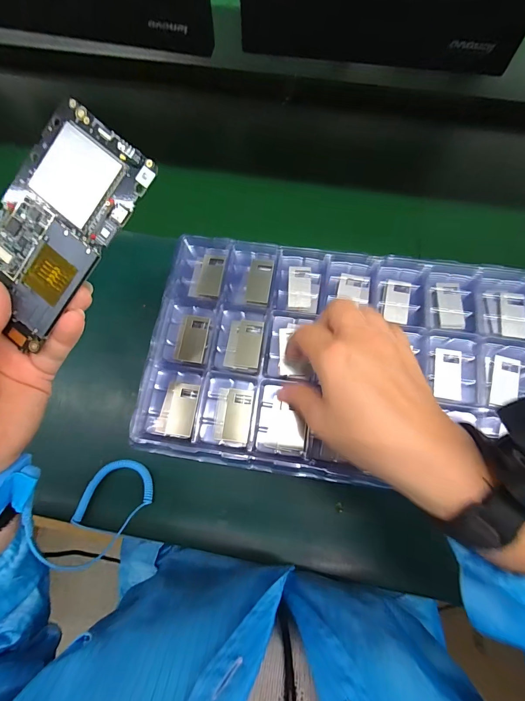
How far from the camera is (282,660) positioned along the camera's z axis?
0.19 m

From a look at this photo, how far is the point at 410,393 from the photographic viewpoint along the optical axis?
0.626 feet

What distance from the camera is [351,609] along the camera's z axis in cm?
23.8

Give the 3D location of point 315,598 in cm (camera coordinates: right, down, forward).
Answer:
(3.9, 18.1, 24.3)

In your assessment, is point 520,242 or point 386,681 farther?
point 520,242

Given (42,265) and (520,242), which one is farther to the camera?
(520,242)

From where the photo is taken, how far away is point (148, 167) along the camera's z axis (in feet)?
0.56

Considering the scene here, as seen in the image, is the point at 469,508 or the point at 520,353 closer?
the point at 469,508

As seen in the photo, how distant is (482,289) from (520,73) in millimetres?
801

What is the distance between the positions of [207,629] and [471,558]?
161 millimetres

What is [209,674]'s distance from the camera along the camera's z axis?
0.17m

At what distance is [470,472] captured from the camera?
0.560ft

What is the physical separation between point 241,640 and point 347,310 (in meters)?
0.20

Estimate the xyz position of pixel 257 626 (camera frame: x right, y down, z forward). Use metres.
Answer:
(-0.003, 0.164, 0.198)

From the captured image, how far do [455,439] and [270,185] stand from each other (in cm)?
62.9

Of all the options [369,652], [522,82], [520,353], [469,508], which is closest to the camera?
[469,508]

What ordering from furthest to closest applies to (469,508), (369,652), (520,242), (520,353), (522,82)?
(522,82)
(520,242)
(520,353)
(369,652)
(469,508)

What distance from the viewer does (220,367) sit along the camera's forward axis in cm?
29.5

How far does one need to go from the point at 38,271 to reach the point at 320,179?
65.1 centimetres

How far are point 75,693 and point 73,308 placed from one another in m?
0.20

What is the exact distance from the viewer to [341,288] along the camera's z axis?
318 mm

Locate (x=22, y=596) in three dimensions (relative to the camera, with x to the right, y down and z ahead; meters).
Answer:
(-0.168, 0.172, 0.233)

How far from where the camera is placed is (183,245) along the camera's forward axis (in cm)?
32.7
